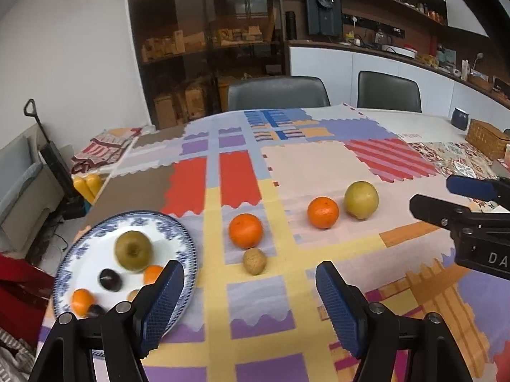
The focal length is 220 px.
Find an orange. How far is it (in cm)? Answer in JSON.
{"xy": [245, 229], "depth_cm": 24.3}
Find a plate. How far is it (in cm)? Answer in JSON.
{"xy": [91, 254], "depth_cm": 25.5}
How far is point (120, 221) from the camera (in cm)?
29.8
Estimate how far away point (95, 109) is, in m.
1.263
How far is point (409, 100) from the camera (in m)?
0.759
